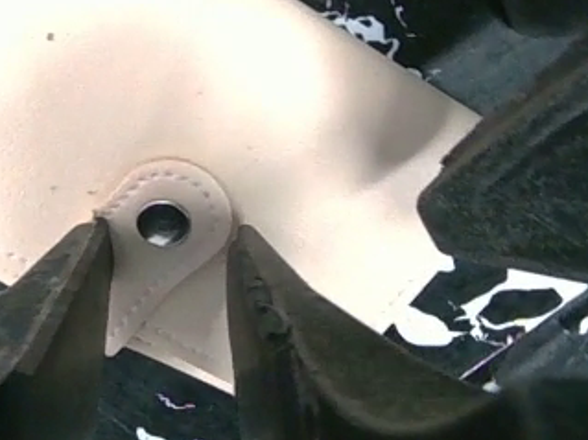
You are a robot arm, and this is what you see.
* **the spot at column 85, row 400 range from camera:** 11.5 cm.
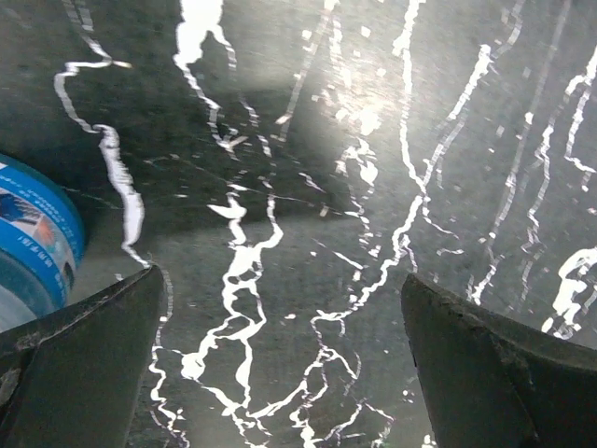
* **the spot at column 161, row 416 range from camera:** 22.3 cm.
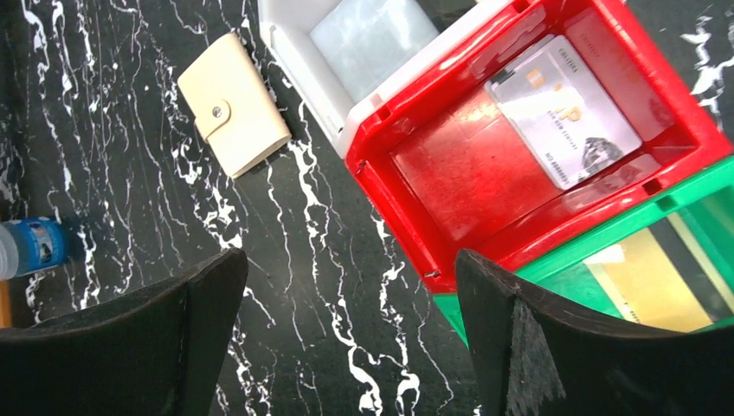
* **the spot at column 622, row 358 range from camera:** 5.4 cm.
